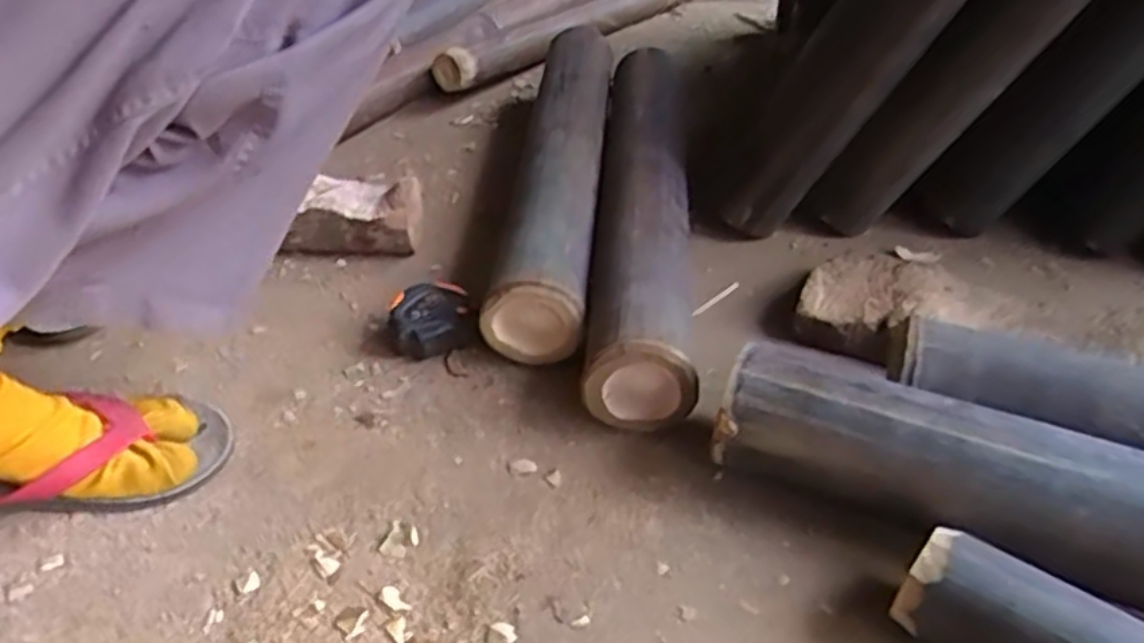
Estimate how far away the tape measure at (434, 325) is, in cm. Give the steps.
Edges: (386, 323), (472, 323)
Real span ≈ 6.8 cm
Apparent span = 472 − 386 = 86 px
Focal length ≈ 830 px
Distance from the camera = focal length × real span / apparent span = 830 × 6.8 / 86 = 65.6 cm
